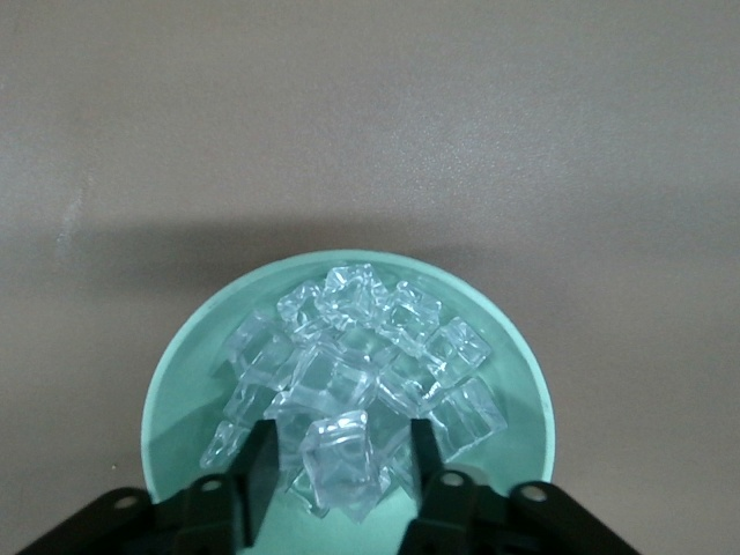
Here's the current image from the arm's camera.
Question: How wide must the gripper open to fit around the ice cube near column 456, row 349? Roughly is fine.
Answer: 2 centimetres

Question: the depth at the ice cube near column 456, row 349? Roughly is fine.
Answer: 16 centimetres

